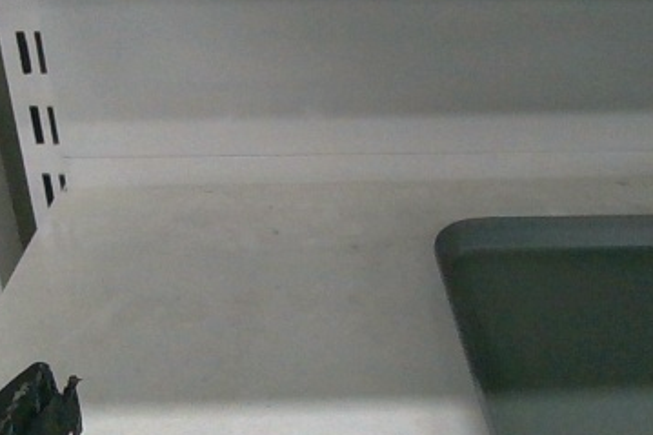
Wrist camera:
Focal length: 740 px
Q1. Check: the shelf board at pixel <242, 306> lies to the left of the end effector? True or false?
A1. true

Q2. How far forward must the end effector still travel before its fingertips draw even with the shelf board at pixel <242, 306>? No need to be exact.
A2. 228mm

